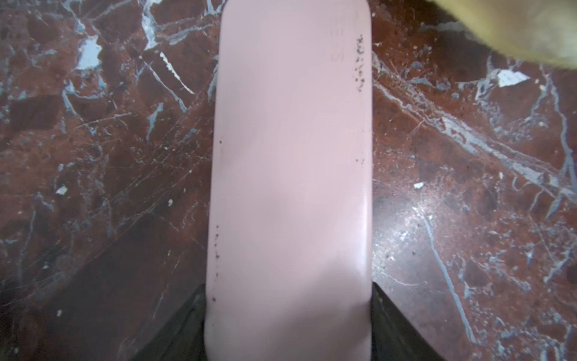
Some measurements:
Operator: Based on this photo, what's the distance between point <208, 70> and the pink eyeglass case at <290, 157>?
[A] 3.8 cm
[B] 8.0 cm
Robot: B
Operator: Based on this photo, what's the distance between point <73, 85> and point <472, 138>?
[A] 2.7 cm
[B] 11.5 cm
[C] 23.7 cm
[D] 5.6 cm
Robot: C
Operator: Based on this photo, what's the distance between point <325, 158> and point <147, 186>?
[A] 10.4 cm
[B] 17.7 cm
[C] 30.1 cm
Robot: A
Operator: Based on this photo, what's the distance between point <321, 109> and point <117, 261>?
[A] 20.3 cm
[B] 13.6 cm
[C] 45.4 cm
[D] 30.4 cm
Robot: B
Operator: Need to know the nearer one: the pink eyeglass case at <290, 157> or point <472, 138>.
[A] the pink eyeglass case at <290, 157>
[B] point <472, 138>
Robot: A
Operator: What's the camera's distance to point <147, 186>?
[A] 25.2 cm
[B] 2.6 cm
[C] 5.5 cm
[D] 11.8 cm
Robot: D
